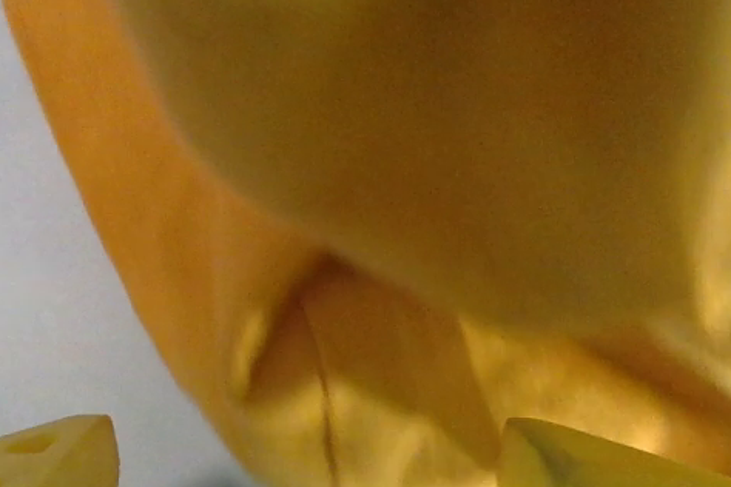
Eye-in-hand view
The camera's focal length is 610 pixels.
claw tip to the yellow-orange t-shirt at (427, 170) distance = 5 cm
